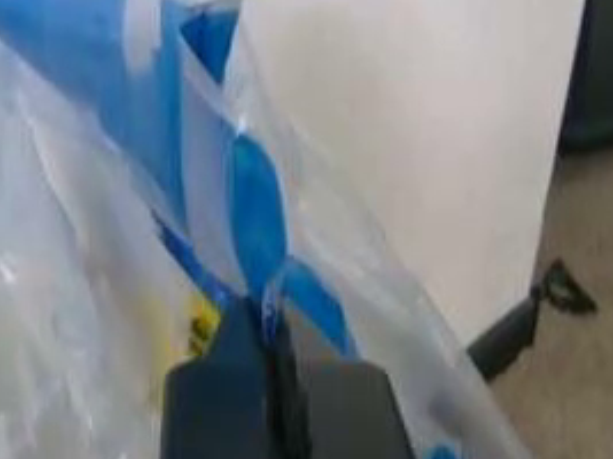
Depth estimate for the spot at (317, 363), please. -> approx. 12.3 centimetres
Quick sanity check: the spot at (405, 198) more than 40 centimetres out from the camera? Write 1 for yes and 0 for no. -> 1
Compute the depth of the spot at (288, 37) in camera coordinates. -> approx. 44.8 centimetres
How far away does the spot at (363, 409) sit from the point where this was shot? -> approx. 11.4 centimetres
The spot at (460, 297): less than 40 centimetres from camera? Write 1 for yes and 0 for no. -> 0
